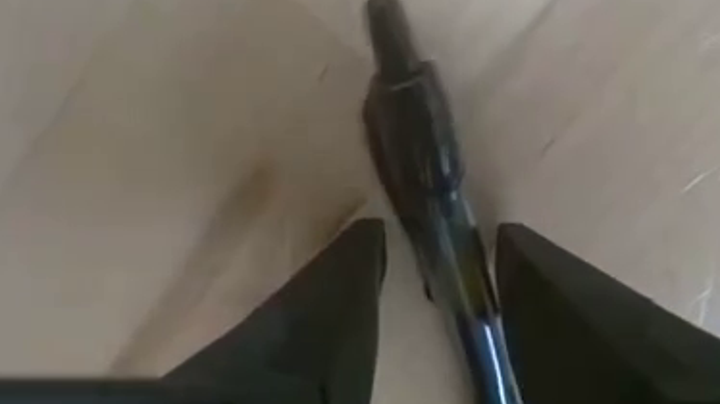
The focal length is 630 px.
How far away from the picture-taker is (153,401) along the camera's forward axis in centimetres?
3.5

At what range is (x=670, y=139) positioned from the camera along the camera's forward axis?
0.10m

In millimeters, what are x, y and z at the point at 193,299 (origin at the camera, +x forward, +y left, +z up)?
(103, 27, -16)

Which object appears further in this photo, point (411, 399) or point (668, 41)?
point (411, 399)

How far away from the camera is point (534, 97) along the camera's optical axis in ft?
0.30

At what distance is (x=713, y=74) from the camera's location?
0.302 ft

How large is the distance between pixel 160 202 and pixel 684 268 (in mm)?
89

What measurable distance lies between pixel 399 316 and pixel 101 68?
0.197 ft

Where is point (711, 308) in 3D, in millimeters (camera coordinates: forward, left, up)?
(114, -64, -19)

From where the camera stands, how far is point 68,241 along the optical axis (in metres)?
0.10

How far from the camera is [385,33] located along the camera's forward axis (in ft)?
0.28

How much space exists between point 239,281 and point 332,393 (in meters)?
0.04

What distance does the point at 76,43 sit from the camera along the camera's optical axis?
0.270 ft

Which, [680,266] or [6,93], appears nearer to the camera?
[6,93]

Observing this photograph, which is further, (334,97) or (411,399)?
(411,399)

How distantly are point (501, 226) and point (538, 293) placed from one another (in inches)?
0.81

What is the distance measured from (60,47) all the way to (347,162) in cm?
4.3

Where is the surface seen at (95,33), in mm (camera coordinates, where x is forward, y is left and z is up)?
(82, 36, 23)

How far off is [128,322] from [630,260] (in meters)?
0.09

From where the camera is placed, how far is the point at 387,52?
0.09m

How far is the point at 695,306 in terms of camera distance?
11.3cm
